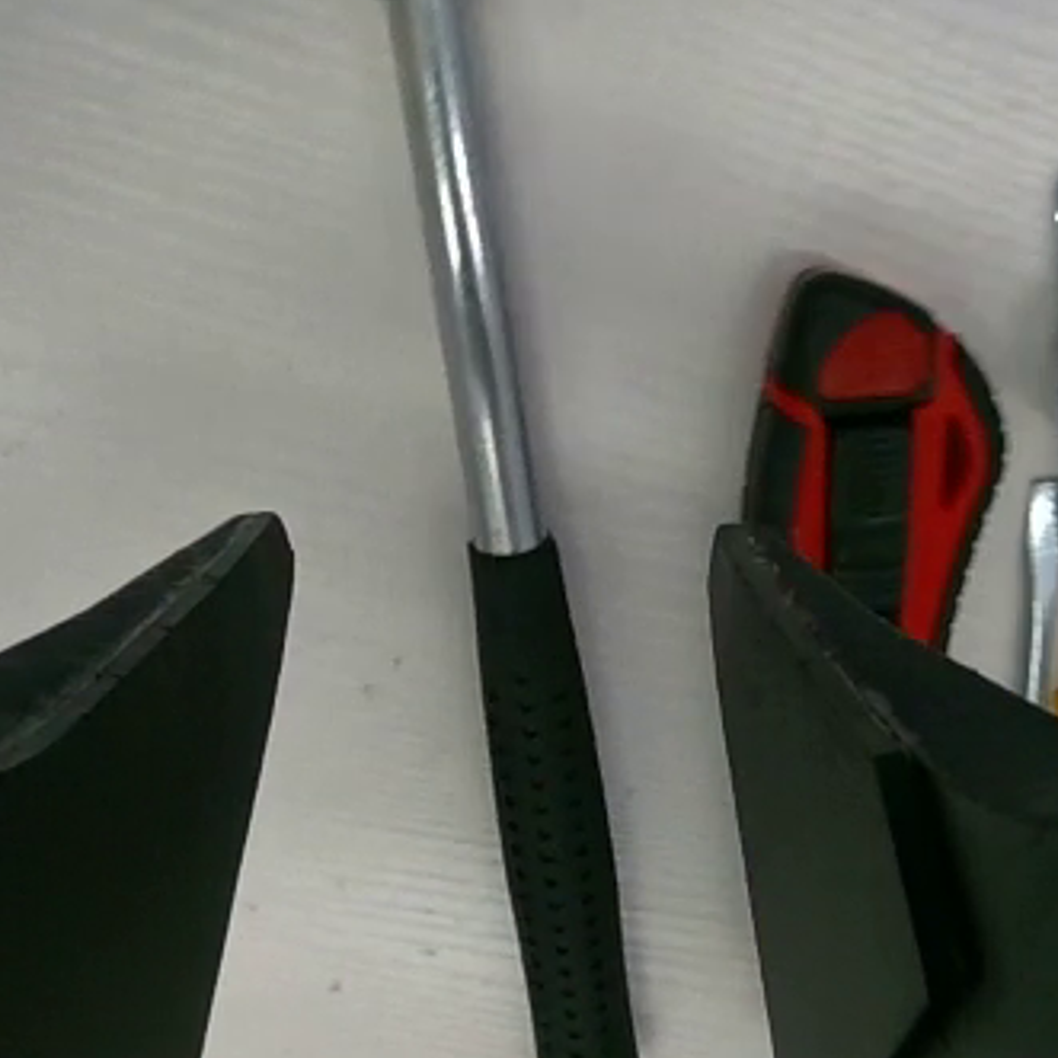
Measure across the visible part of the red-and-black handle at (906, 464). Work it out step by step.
Physical size ≈ 3.9 cm
Edges: (758, 418), (993, 492)
Apparent size = √((993 − 758)² + (492 − 418)²) = 246 px
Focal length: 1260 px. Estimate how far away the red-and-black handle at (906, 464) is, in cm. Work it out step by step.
Distance from the camera = focal length × physical size ÷ apparent size = 1260 × 3.9 ÷ 246 = 20.0 cm
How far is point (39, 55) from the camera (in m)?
0.181
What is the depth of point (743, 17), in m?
0.185
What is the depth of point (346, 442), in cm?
20.4
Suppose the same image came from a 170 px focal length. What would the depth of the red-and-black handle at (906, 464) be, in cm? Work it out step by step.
Distance from the camera = focal length × physical size ÷ apparent size = 170 × 3.9 ÷ 246 = 2.7 cm
